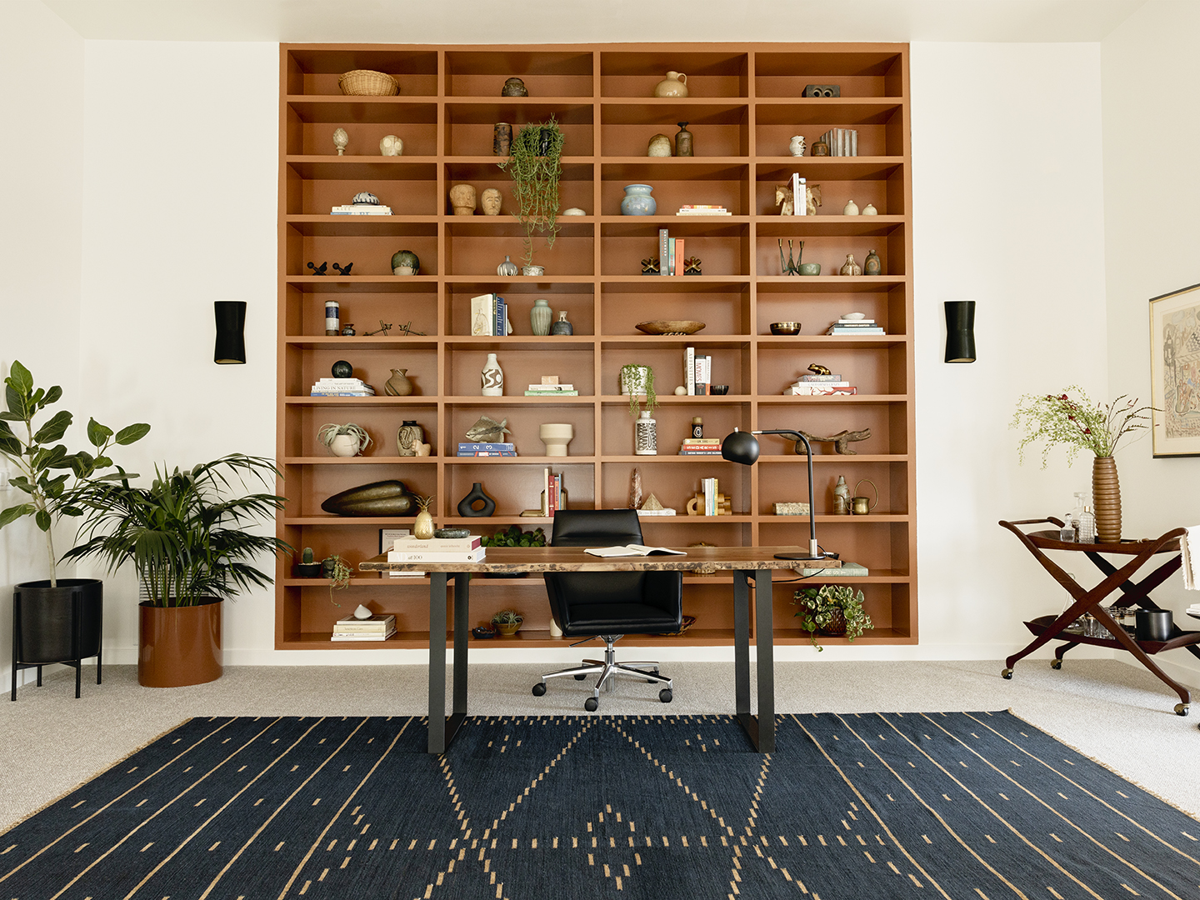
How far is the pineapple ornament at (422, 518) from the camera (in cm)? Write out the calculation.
Endpoints: (424, 496), (424, 540)
Real size: about 17.9 cm
Apparent size = 540 - 496 = 44 px
Focal length: about 740 px
Depth = focal length * real size / apparent size = 740 * 17.9 / 44 = 301.0 cm
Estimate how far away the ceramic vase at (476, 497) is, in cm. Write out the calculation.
Endpoints: (457, 504), (496, 504)
Real size: about 22.9 cm
Apparent size = 496 - 457 = 39 px
Depth = focal length * real size / apparent size = 740 * 22.9 / 39 = 434.5 cm
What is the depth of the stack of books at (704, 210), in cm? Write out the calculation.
Endpoints: (676, 212), (731, 212)
Real size: about 32.8 cm
Apparent size = 731 - 676 = 55 px
Depth = focal length * real size / apparent size = 740 * 32.8 / 55 = 441.3 cm
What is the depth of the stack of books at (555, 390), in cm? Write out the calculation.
Endpoints: (524, 391), (579, 392)
Real size: about 32.4 cm
Apparent size = sqrt((579 - 524)^2 + (392 - 391)^2) = 55 px
Depth = focal length * real size / apparent size = 740 * 32.4 / 55 = 435.9 cm
